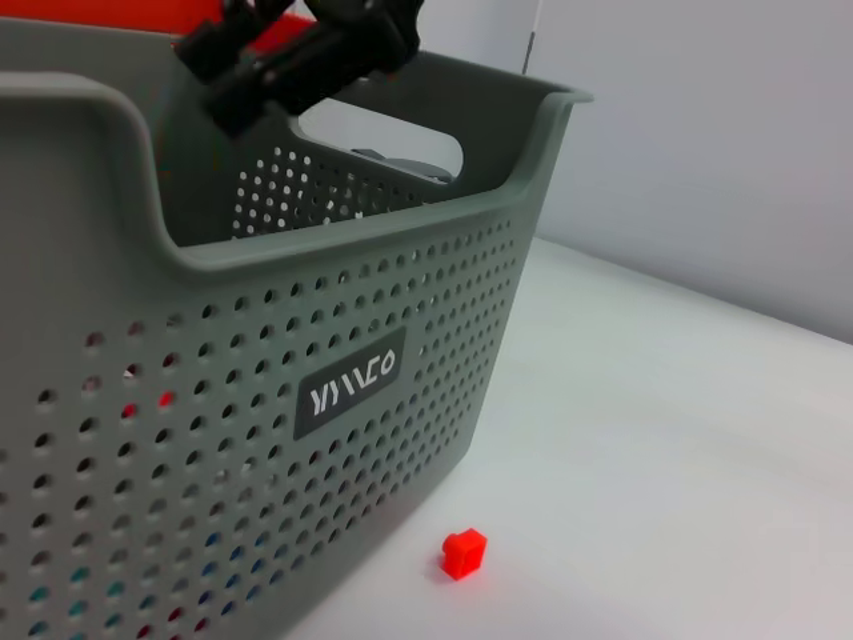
(1) I'm about to grab the block at pixel (464, 552). How wide is it? No need to be exact.
Solution: To fit around the block at pixel (464, 552), the fingers should spread 0.02 meters.
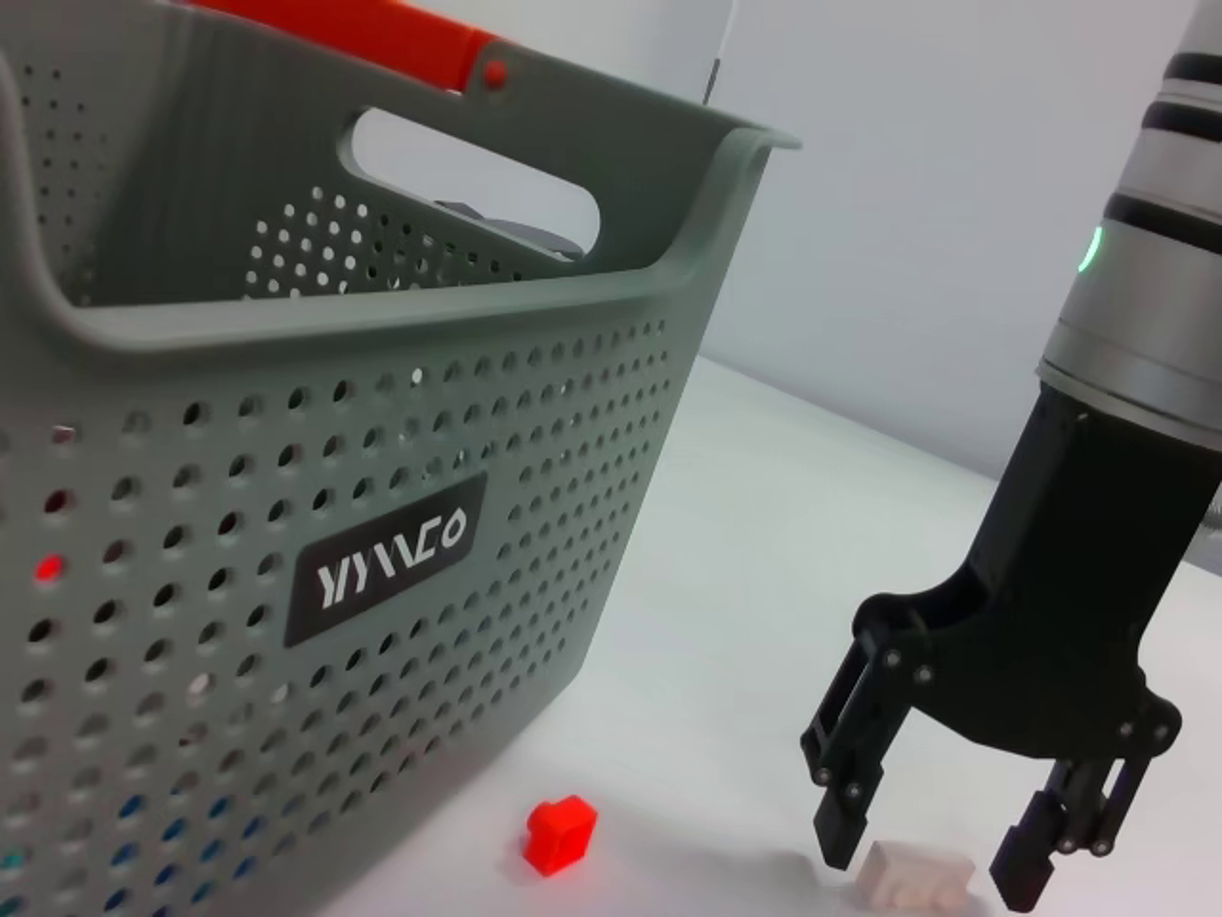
(2) I'm about to grab the red block at pixel (558, 833). How wide is it? No need to be exact.
Solution: To fit around the red block at pixel (558, 833), the fingers should spread 0.02 meters.
